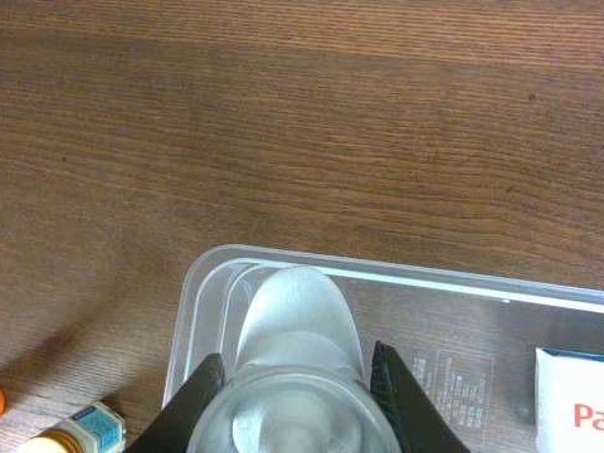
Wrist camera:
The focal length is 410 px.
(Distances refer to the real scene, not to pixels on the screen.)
> So how far is the point at column 5, row 101 from the point at column 184, row 61?
Somewhere around 14.3 centimeters.
> Which is closest to the camera between the point at column 5, row 101 and the point at column 400, row 121?
The point at column 400, row 121 is in front.
> What distance is the point at column 156, row 291 from the camera at?
25.9 centimeters.
> distance camera the point at column 384, row 178
Roughly 24.6 centimeters from the viewpoint.
> What's the camera depth reading for the point at column 559, row 390?
19.3 centimeters or so.
> camera to the point at column 184, row 61 distance pls
Maybe 27.0 centimeters.
> What's the depth of the point at column 173, row 150 in this frame?
Around 26.6 centimeters.
> Length of the straight line joining the point at column 400, row 121 and the point at column 156, row 291?
My estimate is 18.6 centimeters.
